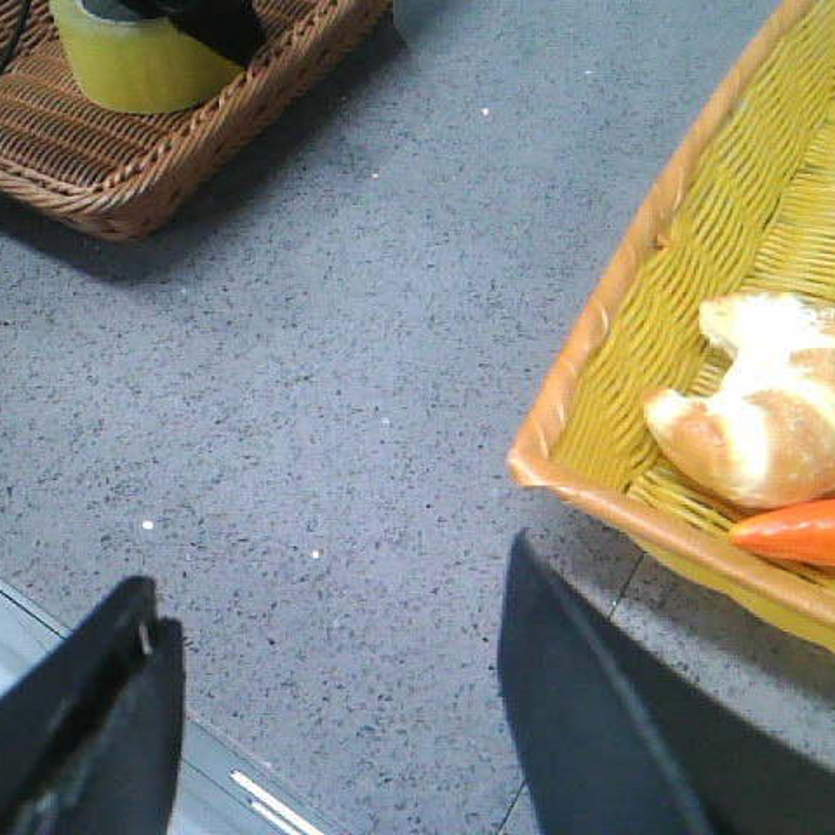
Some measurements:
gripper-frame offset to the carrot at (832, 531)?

right: 0.173 m; down: 0.077 m; forward: 0.167 m

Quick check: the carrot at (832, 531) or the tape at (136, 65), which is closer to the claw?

the carrot

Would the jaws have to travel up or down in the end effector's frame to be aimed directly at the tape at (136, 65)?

up

